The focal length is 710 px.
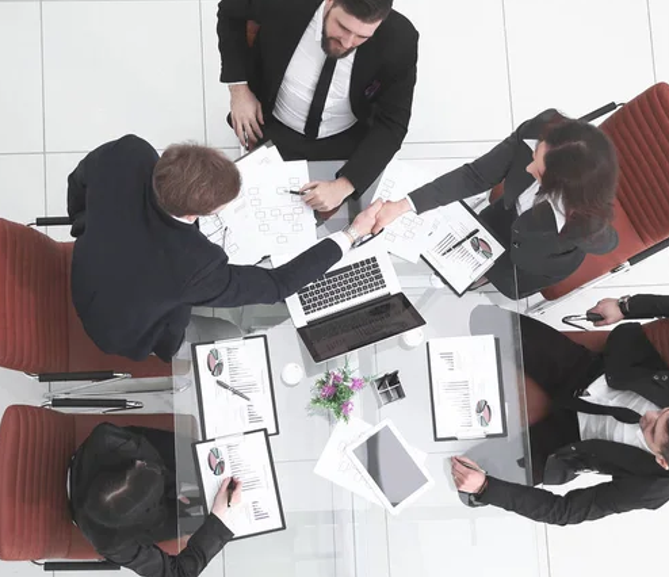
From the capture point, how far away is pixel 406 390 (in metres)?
2.41

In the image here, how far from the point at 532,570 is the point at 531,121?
1525mm

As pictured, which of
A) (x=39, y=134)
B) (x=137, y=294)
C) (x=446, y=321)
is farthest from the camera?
(x=39, y=134)

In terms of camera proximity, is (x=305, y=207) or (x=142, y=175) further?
(x=305, y=207)

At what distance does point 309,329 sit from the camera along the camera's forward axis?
7.79 feet

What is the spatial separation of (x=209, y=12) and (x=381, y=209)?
1644 millimetres

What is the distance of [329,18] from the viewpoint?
2305 millimetres

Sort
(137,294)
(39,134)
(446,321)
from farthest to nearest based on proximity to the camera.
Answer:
(39,134), (446,321), (137,294)

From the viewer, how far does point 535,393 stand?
2.69m

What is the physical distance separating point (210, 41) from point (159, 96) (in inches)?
14.5

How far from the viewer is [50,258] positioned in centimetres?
239

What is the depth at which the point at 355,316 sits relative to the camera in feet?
7.86

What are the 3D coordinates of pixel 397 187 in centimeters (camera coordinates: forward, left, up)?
(260, -23, 37)

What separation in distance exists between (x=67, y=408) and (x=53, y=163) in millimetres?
1268

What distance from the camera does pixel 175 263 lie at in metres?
2.01

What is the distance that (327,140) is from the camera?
281cm

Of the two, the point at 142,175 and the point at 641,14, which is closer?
the point at 142,175

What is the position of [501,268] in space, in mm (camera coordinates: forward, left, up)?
(2538, -604, 71)

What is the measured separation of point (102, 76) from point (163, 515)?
2115 mm

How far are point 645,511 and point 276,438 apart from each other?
6.48ft

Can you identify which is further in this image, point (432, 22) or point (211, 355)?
point (432, 22)

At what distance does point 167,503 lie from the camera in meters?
2.29

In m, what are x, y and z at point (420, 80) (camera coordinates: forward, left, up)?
(3.52, -0.43, 1.04)
